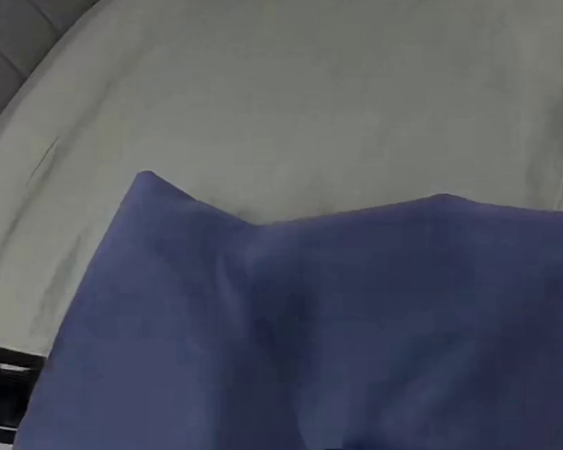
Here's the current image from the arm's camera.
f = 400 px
farther object (the surface at (59, 199) | the shirt at (304, 335)) = the surface at (59, 199)
viewer distance to the surface at (269, 174) = 21.4cm
the surface at (69, 261) camera distance = 26.7cm
the surface at (466, 152) depth value = 16.8cm
the surface at (414, 183) → the shirt at (304, 335) length = 8.3cm
the surface at (59, 199) distance from the surface at (466, 152) = 32.4cm
